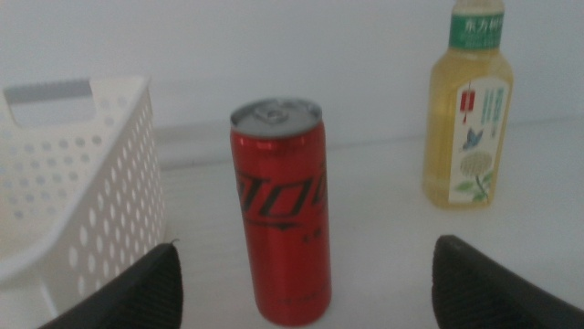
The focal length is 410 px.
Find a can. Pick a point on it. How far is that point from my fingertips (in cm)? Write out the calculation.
Where the fingertips would meet: at (309, 266), depth ≈ 11.9 cm
Can: at (280, 210), depth ≈ 23.2 cm
Ahead = object depth - fingertip depth = 23.2 - 11.9 = 11.3 cm
Right of the fingertips ≈ -1.3 cm
Down from the fingertips ≈ -0.4 cm
Distance = sqrt(ahead^2 + right^2 + down^2) = sqrt(11.3^2 + (-1.3)^2 + (-0.4)^2) = 11.4 cm
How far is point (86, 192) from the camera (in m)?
0.187
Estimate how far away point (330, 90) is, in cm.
50.8
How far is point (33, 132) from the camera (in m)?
0.370
